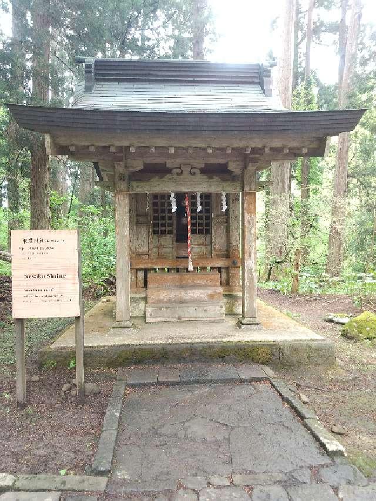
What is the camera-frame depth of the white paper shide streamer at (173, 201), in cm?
541.8
